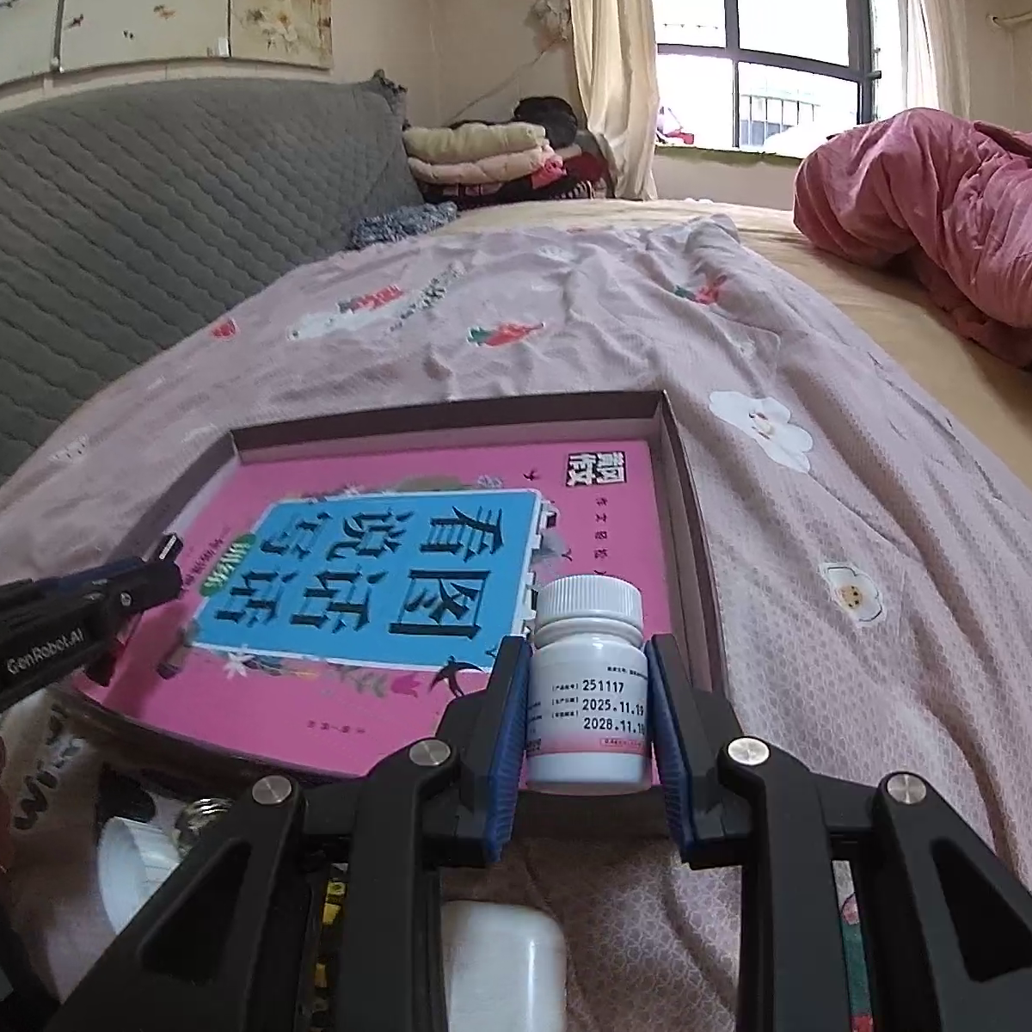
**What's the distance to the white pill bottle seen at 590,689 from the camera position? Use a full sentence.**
The white pill bottle seen at 590,689 lies at roughly 9.8 cm from the camera.

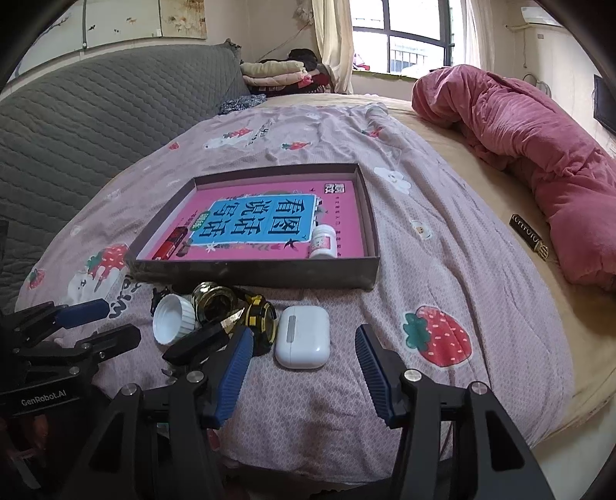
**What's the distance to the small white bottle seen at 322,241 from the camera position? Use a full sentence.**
The small white bottle seen at 322,241 lies at roughly 22.3 cm from the camera.

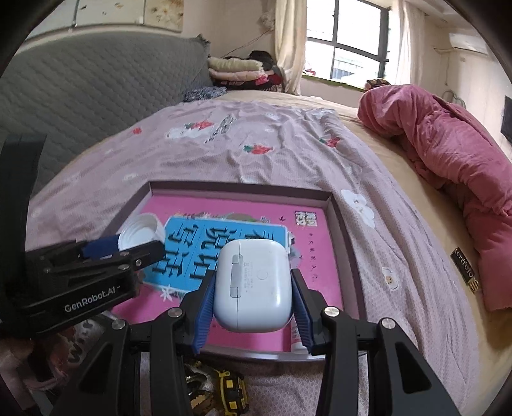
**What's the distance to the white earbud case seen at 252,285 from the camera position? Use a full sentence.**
The white earbud case seen at 252,285 lies at roughly 10.0 cm from the camera.

